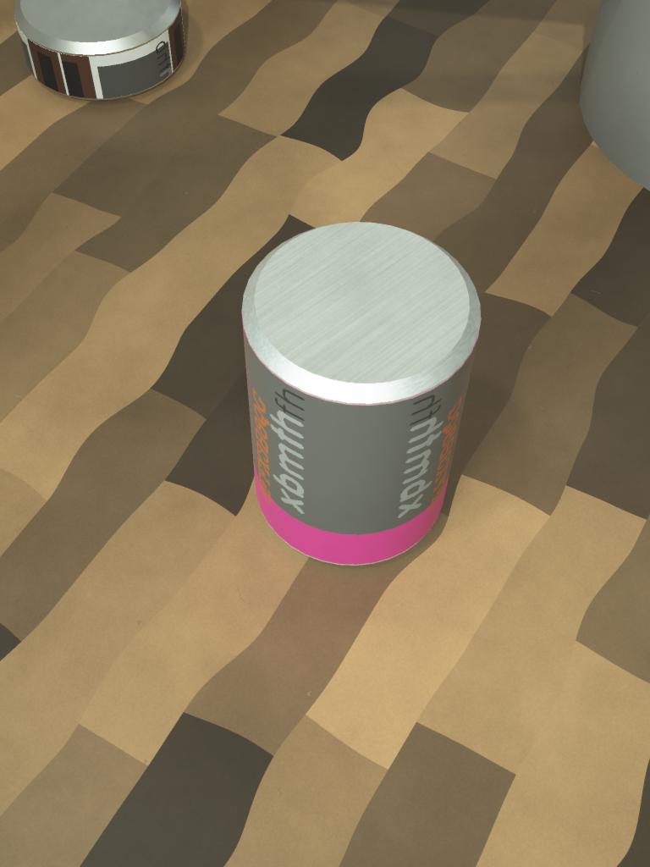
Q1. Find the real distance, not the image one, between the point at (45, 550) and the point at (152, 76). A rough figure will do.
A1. 27 centimetres

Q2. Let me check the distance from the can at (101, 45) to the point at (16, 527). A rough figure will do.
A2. 25 centimetres

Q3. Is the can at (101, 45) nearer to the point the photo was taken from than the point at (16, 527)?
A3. no

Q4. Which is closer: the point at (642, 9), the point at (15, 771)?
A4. the point at (15, 771)

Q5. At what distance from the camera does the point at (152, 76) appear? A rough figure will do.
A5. 53 centimetres

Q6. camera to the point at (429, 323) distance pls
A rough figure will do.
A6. 31 centimetres

